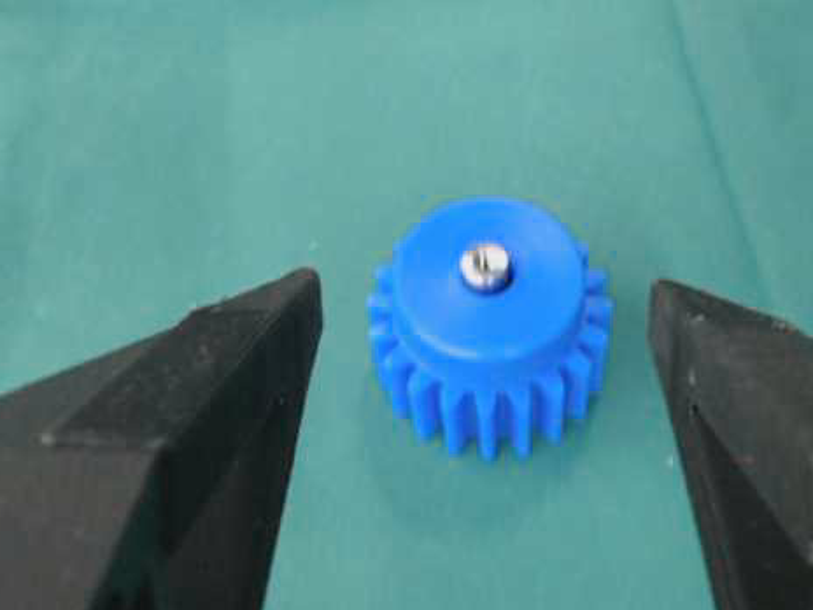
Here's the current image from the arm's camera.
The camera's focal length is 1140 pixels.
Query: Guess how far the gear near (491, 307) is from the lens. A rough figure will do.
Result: 28 cm
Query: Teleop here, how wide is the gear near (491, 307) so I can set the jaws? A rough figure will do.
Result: 6 cm
